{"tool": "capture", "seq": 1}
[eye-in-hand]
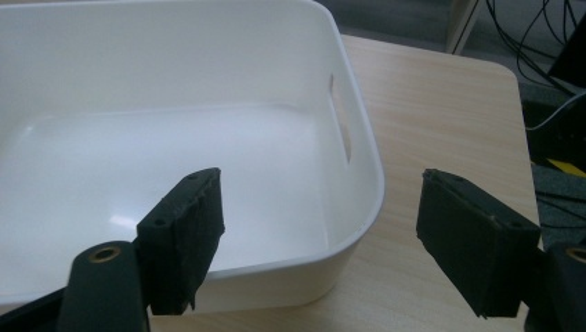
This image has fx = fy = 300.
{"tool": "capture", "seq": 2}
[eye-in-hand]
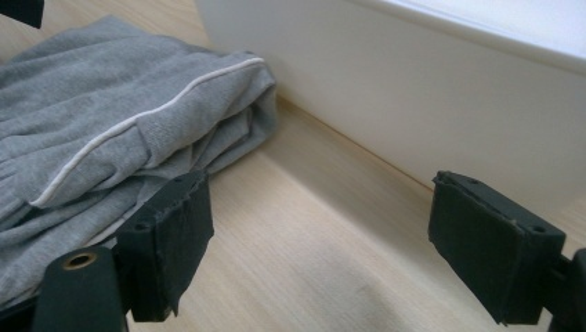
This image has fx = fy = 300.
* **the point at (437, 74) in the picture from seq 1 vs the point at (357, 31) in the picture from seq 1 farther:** point at (357, 31) in the picture from seq 1
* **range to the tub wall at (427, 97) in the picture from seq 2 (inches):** 4.6
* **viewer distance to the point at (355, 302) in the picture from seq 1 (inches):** 7.1
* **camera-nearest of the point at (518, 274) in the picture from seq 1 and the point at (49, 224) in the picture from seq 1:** point at (518, 274) in the picture from seq 1
